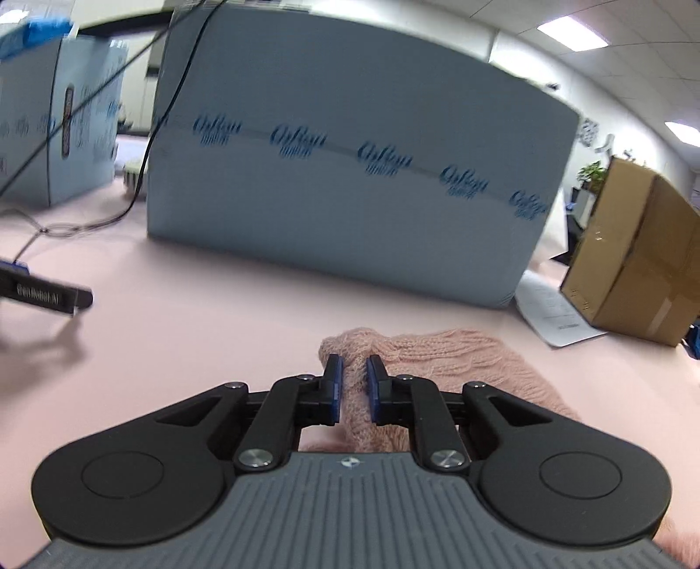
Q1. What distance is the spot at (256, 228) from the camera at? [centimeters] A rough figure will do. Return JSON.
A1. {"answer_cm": 36}

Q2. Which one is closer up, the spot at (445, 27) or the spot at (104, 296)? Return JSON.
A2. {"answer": "spot at (104, 296)"}

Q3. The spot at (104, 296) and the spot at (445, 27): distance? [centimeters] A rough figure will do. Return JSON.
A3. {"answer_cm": 436}

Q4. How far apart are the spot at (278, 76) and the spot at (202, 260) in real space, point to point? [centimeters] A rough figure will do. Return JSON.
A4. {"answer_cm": 22}

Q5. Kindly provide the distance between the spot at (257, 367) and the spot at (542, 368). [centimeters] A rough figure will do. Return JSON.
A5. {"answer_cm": 30}

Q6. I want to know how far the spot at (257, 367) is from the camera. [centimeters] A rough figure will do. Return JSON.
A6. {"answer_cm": 24}

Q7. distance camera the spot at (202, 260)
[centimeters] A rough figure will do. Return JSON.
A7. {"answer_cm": 35}

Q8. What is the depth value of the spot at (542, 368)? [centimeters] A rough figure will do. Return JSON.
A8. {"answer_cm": 32}

